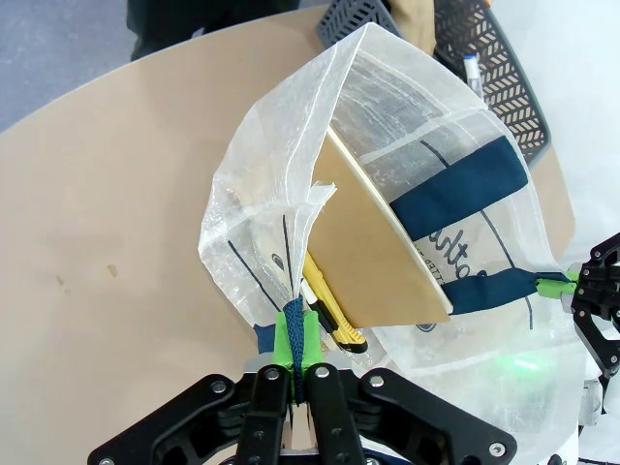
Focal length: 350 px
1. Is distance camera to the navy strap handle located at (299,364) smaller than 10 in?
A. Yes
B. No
A
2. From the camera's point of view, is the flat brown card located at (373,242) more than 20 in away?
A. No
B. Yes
A
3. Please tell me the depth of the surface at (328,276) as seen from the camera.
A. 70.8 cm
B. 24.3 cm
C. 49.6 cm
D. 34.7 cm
D
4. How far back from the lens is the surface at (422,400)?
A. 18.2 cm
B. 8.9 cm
B
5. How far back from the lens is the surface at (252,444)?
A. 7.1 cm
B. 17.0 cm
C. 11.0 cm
A
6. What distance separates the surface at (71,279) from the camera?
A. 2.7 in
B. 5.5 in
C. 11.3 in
C
